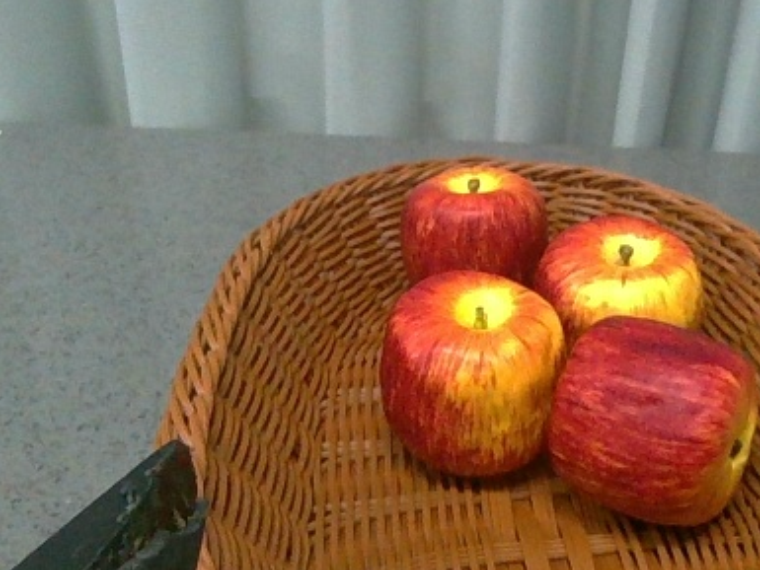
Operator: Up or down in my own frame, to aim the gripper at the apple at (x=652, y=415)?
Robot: down
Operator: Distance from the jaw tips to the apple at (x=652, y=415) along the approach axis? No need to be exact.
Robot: 11 cm
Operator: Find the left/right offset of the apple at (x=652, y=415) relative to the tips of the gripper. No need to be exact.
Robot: 6 cm right
